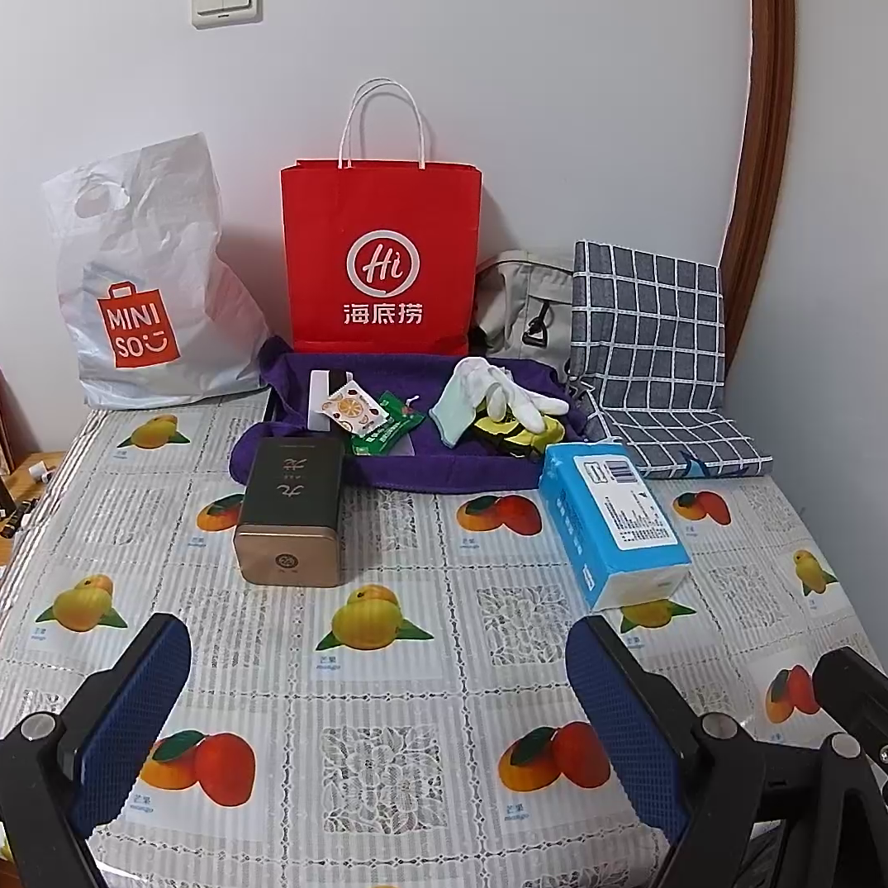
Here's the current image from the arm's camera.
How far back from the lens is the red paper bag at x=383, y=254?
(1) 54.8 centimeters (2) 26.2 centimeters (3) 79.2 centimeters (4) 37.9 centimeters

1

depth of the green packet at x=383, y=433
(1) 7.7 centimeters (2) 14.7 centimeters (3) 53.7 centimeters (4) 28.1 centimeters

3

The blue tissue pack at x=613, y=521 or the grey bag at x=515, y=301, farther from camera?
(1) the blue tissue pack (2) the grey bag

2

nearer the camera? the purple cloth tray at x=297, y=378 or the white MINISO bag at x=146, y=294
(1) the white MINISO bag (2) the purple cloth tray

1

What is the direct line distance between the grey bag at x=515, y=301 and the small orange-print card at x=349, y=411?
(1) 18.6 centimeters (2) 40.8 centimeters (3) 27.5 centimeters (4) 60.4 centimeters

3

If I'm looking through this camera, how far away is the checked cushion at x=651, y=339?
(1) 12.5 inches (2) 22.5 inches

2

